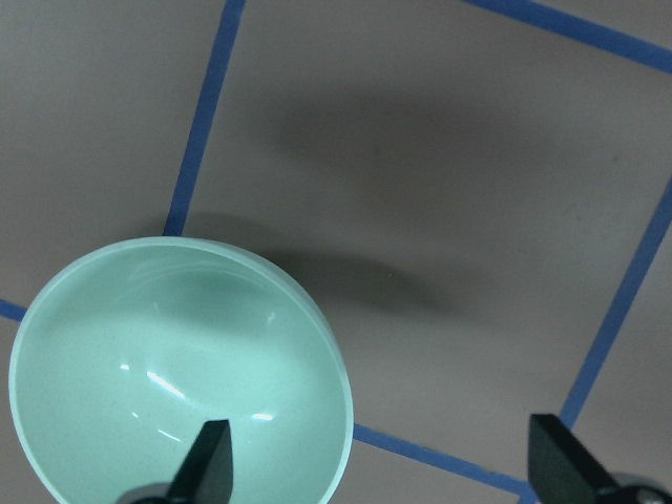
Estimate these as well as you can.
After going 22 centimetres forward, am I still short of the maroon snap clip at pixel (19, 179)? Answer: no maroon snap clip in this image
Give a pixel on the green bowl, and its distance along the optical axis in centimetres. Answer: (180, 368), 26.2 centimetres
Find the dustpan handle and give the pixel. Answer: no dustpan handle in view
